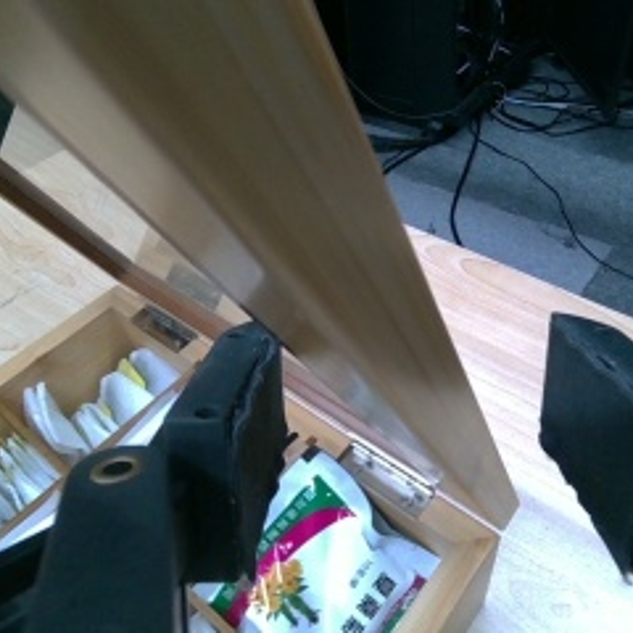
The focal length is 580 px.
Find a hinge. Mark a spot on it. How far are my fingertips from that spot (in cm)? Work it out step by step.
Where the fingertips would meet: at (413, 350), depth: about 11.2 cm
Hinge: at (375, 468), depth: about 22.2 cm
Forward = object depth - fingertip depth = 22.2 - 11.2 = 11.0 cm
Right of the fingertips: about -0.6 cm
Down from the fingertips: about 5.2 cm
Straight-line distance = sqrt(forward^2 + right^2 + down^2) = sqrt(11.0^2 + (-0.6)^2 + 5.2^2) = 12.2 cm
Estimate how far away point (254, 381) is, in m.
0.08
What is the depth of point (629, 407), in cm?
7.4
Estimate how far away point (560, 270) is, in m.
1.33
